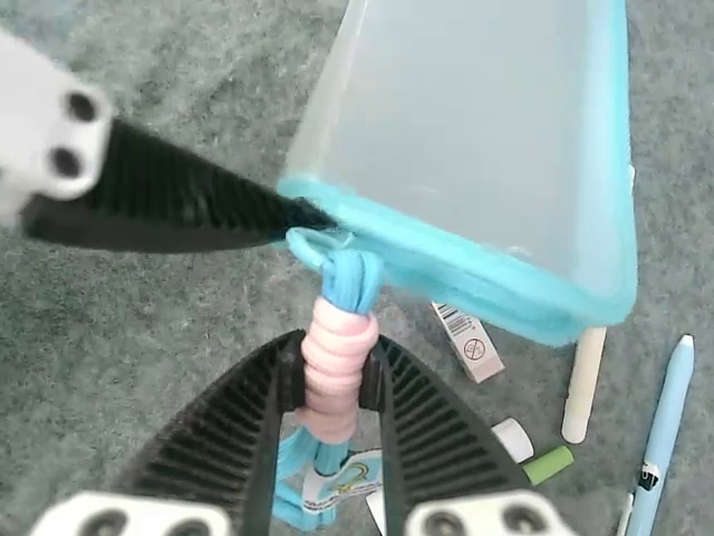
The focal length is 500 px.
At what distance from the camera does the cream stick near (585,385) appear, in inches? ~10.1 inches
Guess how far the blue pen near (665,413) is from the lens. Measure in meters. ~0.263 meters
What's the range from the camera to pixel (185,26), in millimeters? ~235 millimeters
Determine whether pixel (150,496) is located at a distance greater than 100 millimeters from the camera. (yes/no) No
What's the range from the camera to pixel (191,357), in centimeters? ~23.4 centimeters
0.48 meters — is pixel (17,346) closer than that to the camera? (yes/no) Yes
